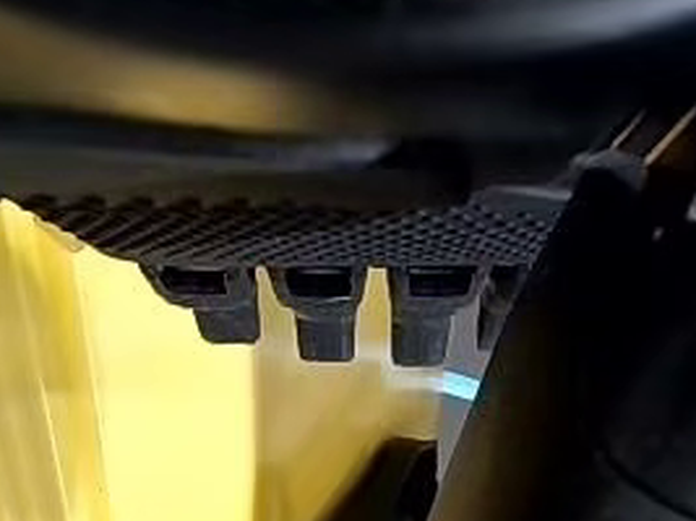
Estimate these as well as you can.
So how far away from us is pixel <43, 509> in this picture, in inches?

Roughly 9.6 in

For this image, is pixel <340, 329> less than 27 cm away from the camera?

Yes

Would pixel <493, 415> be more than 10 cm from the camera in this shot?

No

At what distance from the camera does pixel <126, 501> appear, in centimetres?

Roughly 26.0 cm

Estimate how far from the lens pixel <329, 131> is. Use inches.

Roughly 2.6 in

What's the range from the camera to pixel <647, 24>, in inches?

Roughly 2.1 in

